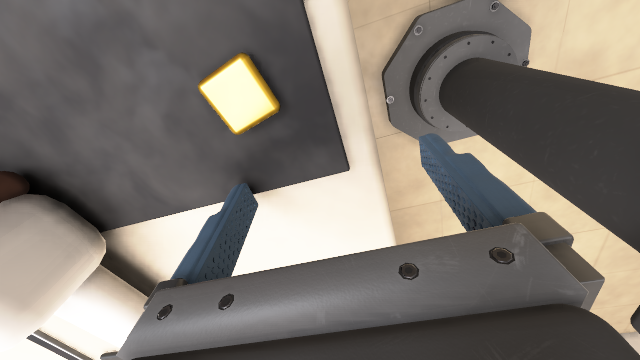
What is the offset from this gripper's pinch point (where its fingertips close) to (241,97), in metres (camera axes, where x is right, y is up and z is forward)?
(-0.049, 0.040, -0.027)

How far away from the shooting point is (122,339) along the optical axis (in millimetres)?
211

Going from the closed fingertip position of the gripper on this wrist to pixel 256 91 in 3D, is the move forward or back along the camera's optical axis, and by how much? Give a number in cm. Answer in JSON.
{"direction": "back", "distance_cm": 2.9}

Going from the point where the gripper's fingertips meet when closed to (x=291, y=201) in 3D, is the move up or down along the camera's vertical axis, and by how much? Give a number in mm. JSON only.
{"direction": "down", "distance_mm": 20}

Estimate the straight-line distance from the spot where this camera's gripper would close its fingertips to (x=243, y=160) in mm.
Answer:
58

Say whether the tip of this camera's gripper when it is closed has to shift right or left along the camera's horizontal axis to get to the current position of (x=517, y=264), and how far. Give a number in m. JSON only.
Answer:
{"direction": "right", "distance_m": 0.036}

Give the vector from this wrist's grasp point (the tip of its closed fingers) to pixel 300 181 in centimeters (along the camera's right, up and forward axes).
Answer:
(-2.0, -0.5, 1.1)

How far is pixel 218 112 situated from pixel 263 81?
0.031 meters

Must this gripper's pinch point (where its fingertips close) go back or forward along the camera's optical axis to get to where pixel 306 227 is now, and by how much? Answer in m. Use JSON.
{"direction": "forward", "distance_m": 0.039}

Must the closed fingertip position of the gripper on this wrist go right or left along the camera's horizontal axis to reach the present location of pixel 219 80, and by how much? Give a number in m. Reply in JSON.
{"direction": "left", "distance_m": 0.059}

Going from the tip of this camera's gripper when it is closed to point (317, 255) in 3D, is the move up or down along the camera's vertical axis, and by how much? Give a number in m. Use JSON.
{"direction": "down", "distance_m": 0.071}

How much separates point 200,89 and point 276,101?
40 mm

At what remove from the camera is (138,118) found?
0.144 meters

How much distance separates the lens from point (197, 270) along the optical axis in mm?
102

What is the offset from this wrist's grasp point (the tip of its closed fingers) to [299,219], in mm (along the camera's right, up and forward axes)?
(-23, -35, 35)

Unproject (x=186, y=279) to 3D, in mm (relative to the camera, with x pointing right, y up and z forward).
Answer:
(-55, -41, 98)

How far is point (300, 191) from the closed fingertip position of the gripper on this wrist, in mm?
32

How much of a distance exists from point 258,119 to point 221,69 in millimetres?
30

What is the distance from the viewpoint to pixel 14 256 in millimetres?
139

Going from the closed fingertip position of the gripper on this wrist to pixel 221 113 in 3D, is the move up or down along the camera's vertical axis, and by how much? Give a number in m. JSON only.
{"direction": "up", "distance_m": 0.033}
